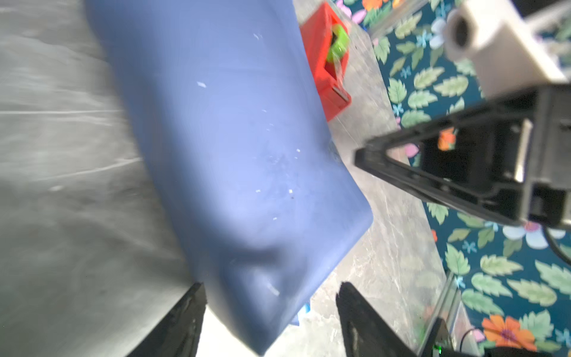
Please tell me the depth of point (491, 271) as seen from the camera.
~51.9 centimeters.
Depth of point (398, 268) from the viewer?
~37.3 centimeters.
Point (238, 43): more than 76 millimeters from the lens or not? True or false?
True.
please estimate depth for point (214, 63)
~11.3 centimeters.
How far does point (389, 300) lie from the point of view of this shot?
~32.6 centimeters.
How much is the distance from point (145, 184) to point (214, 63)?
~9.5 centimeters.
